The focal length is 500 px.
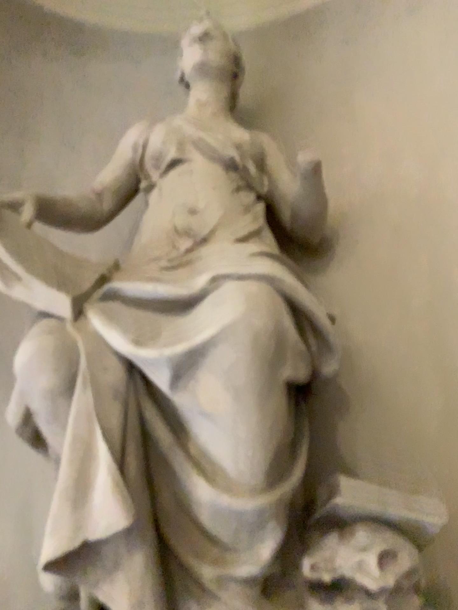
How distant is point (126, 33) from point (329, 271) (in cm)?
232

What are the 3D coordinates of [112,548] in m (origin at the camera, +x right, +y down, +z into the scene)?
(-0.32, 0.68, 1.39)

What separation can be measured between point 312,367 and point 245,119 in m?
2.16

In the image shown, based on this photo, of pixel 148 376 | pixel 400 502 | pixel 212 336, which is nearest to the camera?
pixel 212 336

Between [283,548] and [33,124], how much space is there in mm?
2781

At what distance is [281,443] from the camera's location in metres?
1.50

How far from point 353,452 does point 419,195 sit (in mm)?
1308

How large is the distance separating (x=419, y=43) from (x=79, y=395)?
2.63 metres

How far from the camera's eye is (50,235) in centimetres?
278

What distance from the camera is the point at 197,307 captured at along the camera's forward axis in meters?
1.51

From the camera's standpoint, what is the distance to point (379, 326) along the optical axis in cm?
245

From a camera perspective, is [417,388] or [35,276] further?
[417,388]

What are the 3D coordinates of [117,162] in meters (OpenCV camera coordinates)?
(-0.56, -0.71, 2.51)

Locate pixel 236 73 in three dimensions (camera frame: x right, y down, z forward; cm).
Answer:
(4, -130, 285)

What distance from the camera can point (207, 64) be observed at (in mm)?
2654

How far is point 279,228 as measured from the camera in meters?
2.73

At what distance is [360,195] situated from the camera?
273 cm

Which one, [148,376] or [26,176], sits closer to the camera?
[148,376]

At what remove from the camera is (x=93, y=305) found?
1.64m

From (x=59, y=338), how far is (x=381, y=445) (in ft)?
4.95

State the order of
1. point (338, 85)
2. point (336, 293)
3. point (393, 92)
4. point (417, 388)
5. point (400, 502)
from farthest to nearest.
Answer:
point (338, 85), point (393, 92), point (336, 293), point (417, 388), point (400, 502)

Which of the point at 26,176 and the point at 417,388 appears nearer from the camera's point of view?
the point at 417,388

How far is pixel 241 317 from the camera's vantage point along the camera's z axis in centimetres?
135
